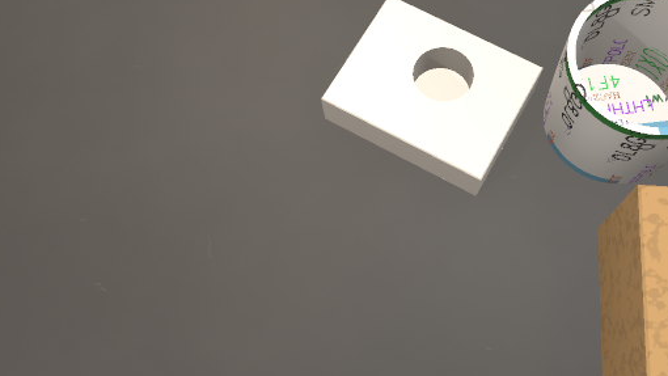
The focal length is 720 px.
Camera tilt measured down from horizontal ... 69°
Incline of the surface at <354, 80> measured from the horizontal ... 0°
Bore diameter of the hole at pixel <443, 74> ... 0.023 meters
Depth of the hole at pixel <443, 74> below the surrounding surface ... 0.016 meters
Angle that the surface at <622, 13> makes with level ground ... 89°
